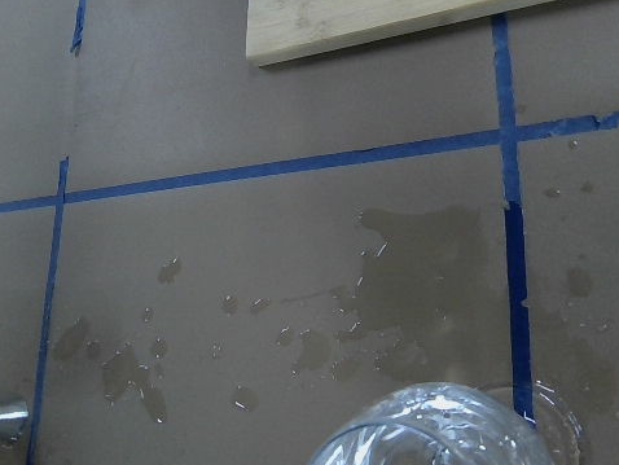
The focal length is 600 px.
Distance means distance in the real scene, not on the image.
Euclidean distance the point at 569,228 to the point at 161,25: 38.6 centimeters
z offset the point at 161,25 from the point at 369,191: 12.6 centimeters
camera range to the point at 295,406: 40.5 centimeters
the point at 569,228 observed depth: 34.5 centimeters
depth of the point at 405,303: 38.2 centimeters
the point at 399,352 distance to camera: 37.8 centimeters
